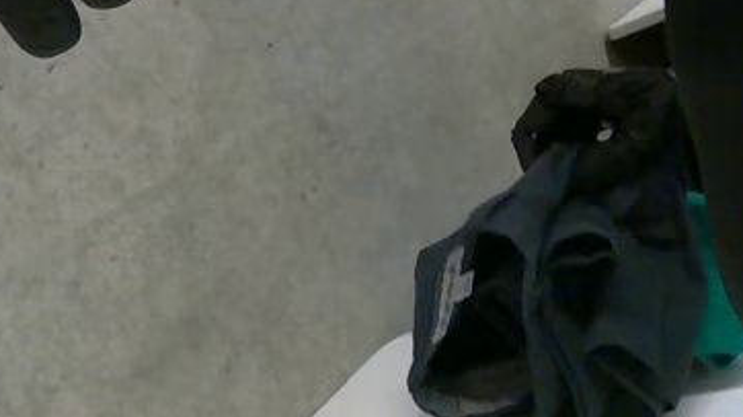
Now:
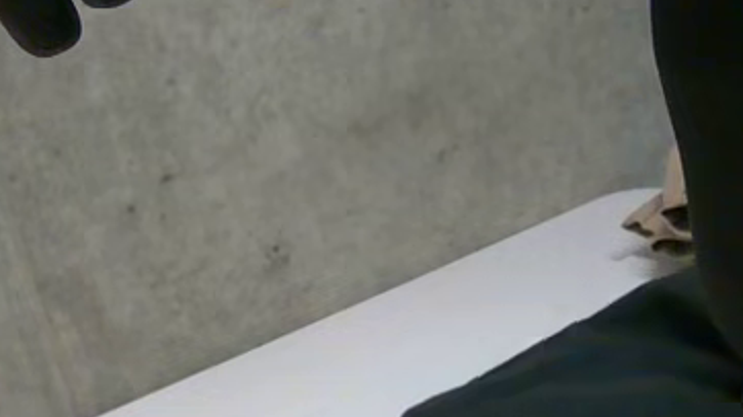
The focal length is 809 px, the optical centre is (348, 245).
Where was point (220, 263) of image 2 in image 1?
out of view
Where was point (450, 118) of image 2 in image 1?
[225, 328]
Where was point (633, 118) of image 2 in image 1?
[382, 270]
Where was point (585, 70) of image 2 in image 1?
[331, 243]
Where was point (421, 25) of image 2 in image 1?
[175, 253]
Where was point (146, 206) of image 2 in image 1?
out of view
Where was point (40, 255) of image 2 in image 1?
out of view
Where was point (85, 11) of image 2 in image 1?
out of view
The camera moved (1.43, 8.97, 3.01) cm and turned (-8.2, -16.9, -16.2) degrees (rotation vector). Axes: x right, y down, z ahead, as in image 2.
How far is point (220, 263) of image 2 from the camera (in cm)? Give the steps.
In image 1: out of view, so can't triangulate
Estimated depth ≈ 69.7 cm
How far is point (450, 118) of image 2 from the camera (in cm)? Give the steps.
In image 1: (225, 328)
Lens distortion: small
Without the rotation = (225, 328) rotated by (8.2, 16.9, 16.2) degrees = (461, 209)
Shift in y = 209 - 118 = 91 px
Pixels from centre = 209 - 245 = -36 px
Depth = (focal length * move down - pixels from centre * move ahead) / shift = (809 * 8.97 - (-36) * 3.01) / 91 = (7256.73 - (-108.36)) / 91 = 7365.09 / 91 = 80.9 cm
